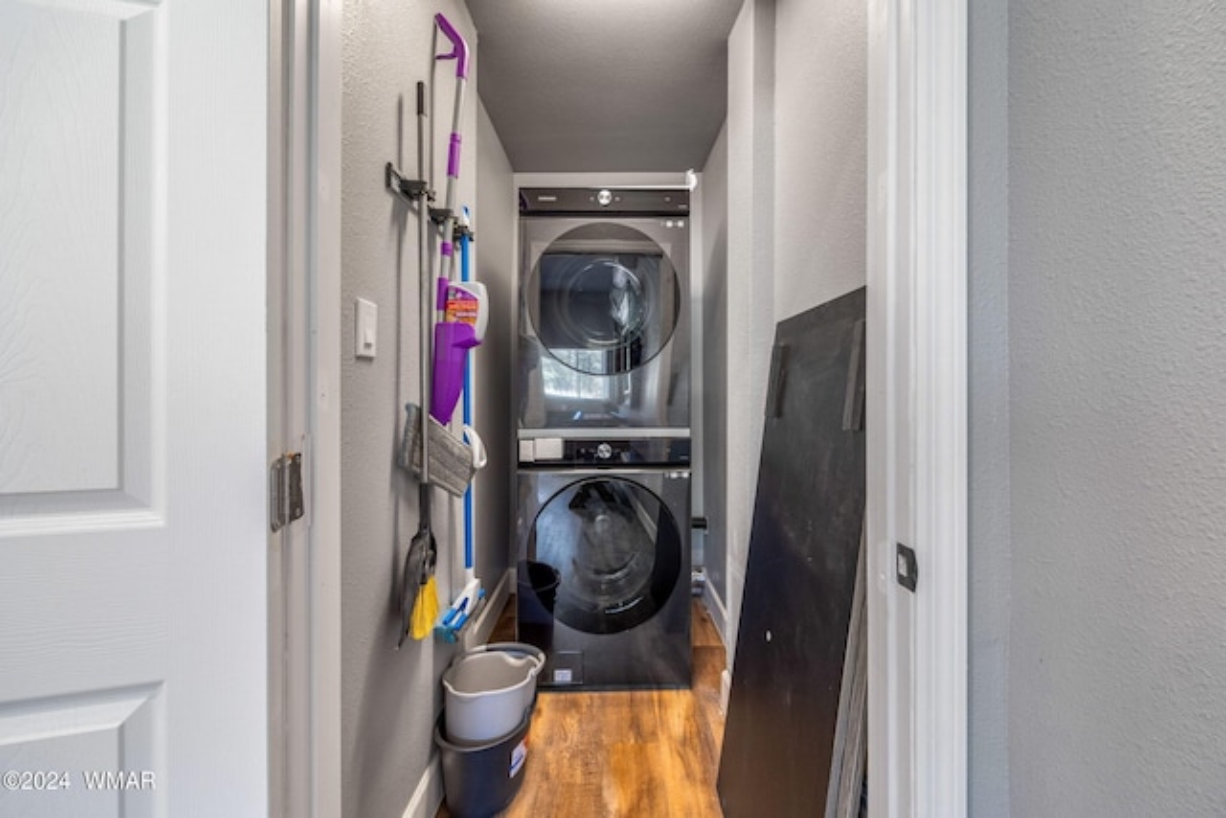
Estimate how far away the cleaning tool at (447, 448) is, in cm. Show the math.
Edge pixels: (403, 428), (486, 465)
True span across the view ≈ 23.3 cm
Span in the image = √((486 − 403)² + (465 − 428)²) = 91 px
Focal length ≈ 480 px
Distance = focal length × true span ÷ span in the image = 480 × 23.3 ÷ 91 = 122.9 cm
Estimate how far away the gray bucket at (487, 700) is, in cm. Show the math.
Edge pixels: (441, 683), (537, 683)
True span across the view ≈ 27.5 cm
Span in the image = 537 − 441 = 96 px
Distance = focal length × true span ÷ span in the image = 480 × 27.5 ÷ 96 = 137.5 cm
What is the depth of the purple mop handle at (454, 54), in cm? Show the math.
Edge pixels: (437, 13), (466, 78)
True span across the view ≈ 20.9 cm
Span in the image = √((466 − 437)² + (78 − 13)²) = 71 px
Distance = focal length × true span ÷ span in the image = 480 × 20.9 ÷ 71 = 141.3 cm
